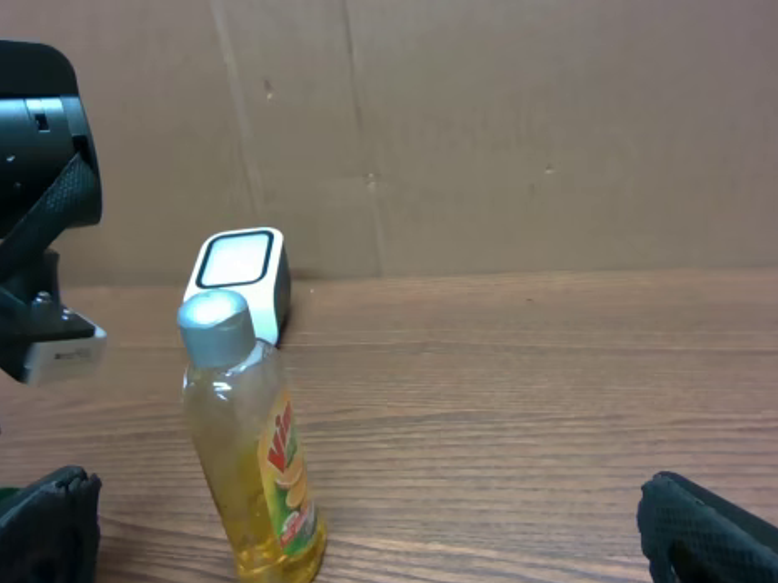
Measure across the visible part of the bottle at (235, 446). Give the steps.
True size ≈ 4.5 cm
Opposite edges: (198, 457), (295, 431)
Size in pixels = √((295 − 198)² + (457 − 431)²) = 100 px
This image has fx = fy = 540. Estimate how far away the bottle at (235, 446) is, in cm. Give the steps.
Depth = focal length × true size / size in pixels = 540 × 4.5 / 100 = 24.3 cm
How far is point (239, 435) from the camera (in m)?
0.243
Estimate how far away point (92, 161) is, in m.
0.203
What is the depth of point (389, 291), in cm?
61.7
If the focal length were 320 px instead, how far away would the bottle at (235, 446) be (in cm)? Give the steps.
Depth = focal length × true size / size in pixels = 320 × 4.5 / 100 = 14.4 cm
